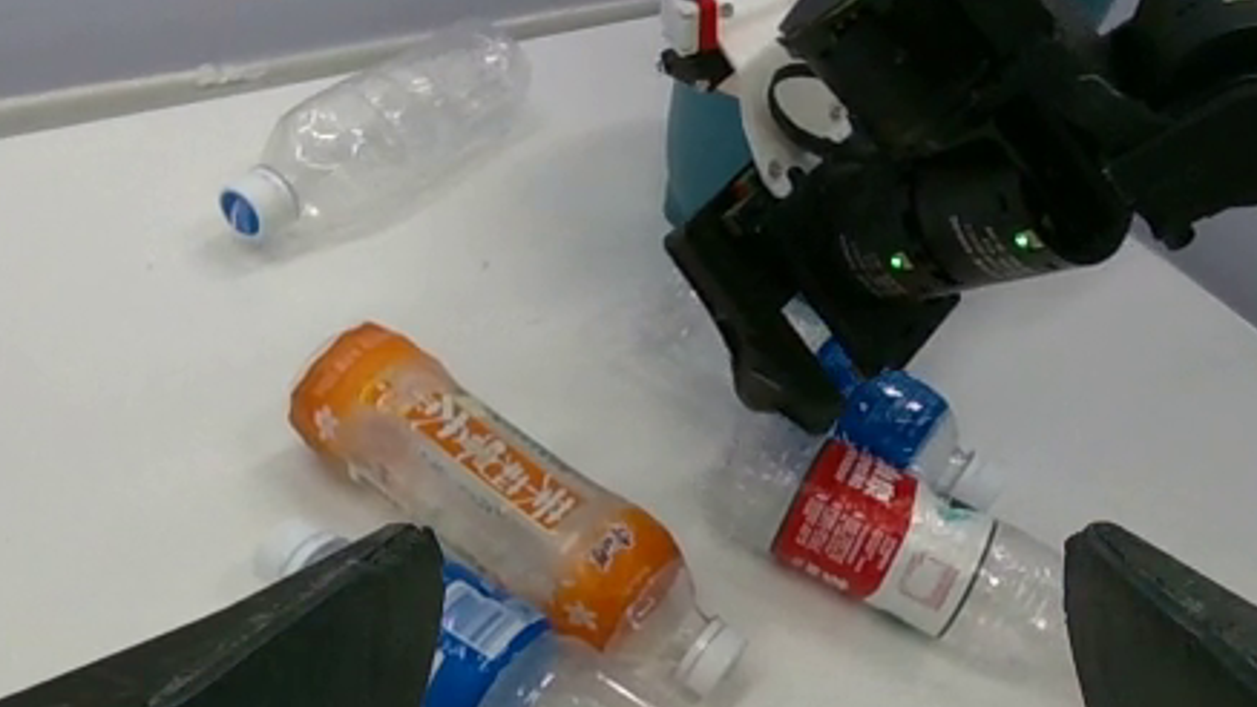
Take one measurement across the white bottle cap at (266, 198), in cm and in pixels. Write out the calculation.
Actual size ≈ 3.4 cm
Edge pixels: (231, 223), (288, 184)
Apparent size = √((288 − 231)² + (223 − 184)²) = 69 px
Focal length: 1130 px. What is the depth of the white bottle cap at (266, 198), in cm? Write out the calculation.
Distance = focal length × actual size ÷ apparent size = 1130 × 3.4 ÷ 69 = 55.7 cm
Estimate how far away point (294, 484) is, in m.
0.493
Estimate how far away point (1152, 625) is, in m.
0.112
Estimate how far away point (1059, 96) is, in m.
0.333
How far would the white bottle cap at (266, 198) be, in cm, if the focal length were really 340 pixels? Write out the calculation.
Distance = focal length × actual size ÷ apparent size = 340 × 3.4 ÷ 69 = 16.8 cm
